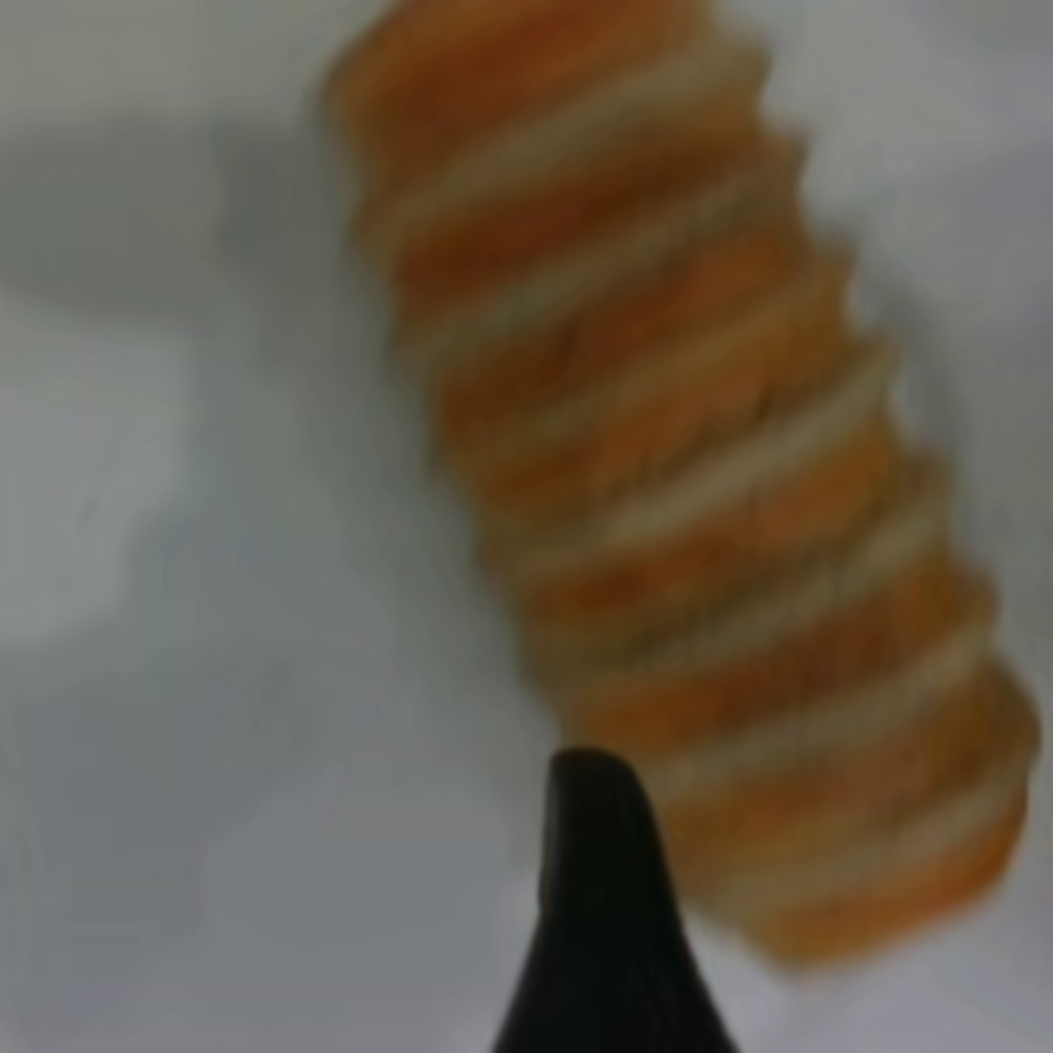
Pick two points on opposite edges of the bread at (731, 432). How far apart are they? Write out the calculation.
Real size ≈ 6.2 cm
Edges: (477, 545), (890, 363)
Size in pixels = √((890 − 477)² + (545 − 363)²) = 451 px
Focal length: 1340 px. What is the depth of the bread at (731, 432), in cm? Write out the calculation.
Distance = focal length × real size ÷ size in pixels = 1340 × 6.2 ÷ 451 = 18.4 cm
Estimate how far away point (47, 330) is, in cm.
21.2
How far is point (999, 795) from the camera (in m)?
0.187
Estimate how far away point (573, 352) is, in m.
0.173
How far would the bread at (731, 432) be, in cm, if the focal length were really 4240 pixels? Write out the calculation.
Distance = focal length × real size ÷ size in pixels = 4240 × 6.2 ÷ 451 = 58.3 cm
